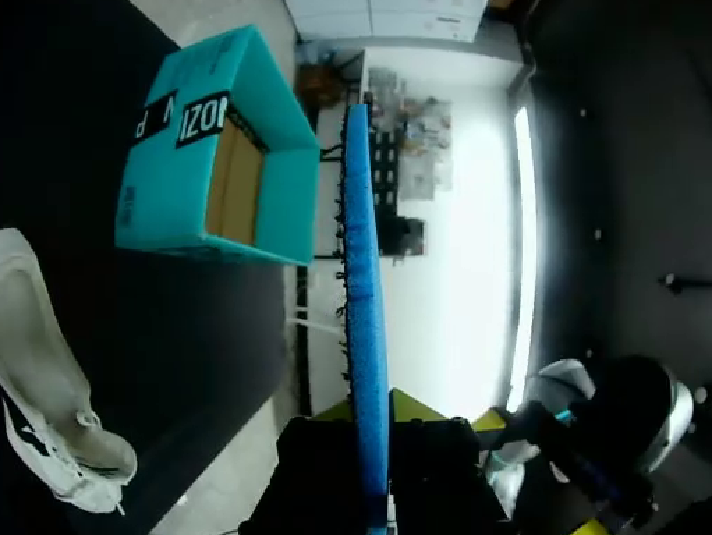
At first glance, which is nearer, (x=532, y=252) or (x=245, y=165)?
(x=245, y=165)

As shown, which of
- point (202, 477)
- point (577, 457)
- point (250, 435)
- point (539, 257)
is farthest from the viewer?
point (539, 257)

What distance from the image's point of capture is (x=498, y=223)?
2.998 meters

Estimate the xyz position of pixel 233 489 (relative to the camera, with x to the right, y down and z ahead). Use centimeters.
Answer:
(-96.9, 162.7, 159.0)

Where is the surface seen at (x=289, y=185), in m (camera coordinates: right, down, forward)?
(-0.159, -0.191, 0.662)

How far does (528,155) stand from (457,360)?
235.8cm

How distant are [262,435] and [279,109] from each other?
102.01 inches

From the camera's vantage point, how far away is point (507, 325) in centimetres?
296.2

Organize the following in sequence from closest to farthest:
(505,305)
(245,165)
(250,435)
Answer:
(245,165) < (250,435) < (505,305)

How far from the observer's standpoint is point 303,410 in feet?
10.679

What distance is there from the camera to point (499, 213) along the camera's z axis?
9.842 ft

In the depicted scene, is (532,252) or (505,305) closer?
(532,252)

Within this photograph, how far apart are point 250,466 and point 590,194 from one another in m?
4.262

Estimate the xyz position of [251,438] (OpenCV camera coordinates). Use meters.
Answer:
(-0.900, 1.391, 2.034)

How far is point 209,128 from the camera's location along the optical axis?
0.254m

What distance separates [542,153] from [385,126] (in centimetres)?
177.5

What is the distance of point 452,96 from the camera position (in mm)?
3076

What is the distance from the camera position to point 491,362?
2.971 meters

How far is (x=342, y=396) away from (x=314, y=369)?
0.451 metres

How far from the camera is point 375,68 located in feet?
9.618

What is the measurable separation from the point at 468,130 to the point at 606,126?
1659 mm

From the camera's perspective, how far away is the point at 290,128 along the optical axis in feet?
1.864

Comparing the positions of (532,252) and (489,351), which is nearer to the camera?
(532,252)
